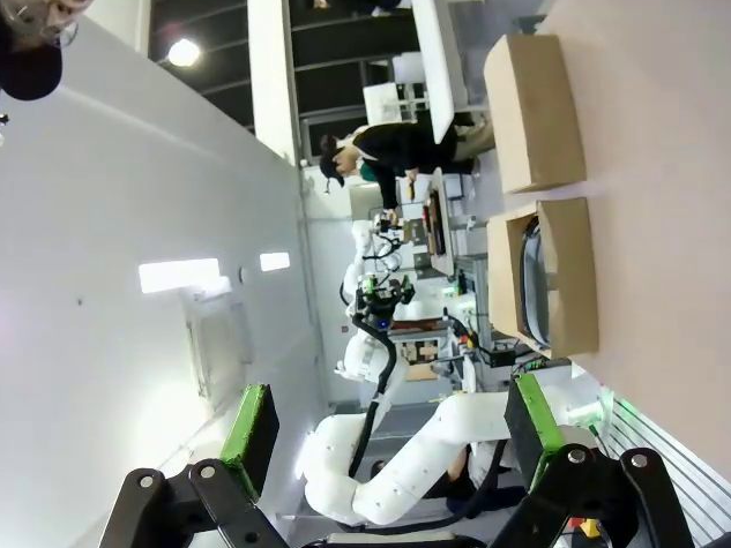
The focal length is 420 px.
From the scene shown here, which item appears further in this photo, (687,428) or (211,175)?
(211,175)

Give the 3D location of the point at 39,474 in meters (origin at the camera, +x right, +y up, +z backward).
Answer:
(-1.337, -0.816, -1.215)

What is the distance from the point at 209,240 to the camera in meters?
3.13

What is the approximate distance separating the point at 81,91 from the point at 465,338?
2570 millimetres

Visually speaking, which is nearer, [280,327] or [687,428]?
[687,428]

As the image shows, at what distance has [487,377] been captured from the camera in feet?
8.12

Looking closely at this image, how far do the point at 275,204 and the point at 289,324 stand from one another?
4.715 feet

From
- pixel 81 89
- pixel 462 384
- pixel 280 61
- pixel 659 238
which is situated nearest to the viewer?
pixel 659 238

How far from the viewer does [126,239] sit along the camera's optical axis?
2.09 meters

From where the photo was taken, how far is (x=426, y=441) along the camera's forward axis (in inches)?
33.54

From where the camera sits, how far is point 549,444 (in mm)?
96

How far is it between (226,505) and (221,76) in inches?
261.72

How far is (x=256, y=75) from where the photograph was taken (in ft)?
18.44

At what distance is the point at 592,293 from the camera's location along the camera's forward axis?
58.1 centimetres

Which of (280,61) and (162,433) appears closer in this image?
(162,433)

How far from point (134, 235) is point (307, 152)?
4.24m

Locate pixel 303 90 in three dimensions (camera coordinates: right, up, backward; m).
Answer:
(-0.947, 2.803, -5.993)

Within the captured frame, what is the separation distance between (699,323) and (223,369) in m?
3.22

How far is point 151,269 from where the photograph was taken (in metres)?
2.32

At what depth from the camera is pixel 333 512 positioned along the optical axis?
2.758ft

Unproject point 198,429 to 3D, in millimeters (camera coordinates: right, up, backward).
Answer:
(-1142, -1059, -2593)

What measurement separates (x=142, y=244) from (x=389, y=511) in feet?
6.88

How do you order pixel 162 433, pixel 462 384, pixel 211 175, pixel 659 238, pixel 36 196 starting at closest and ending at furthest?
1. pixel 659 238
2. pixel 36 196
3. pixel 162 433
4. pixel 462 384
5. pixel 211 175
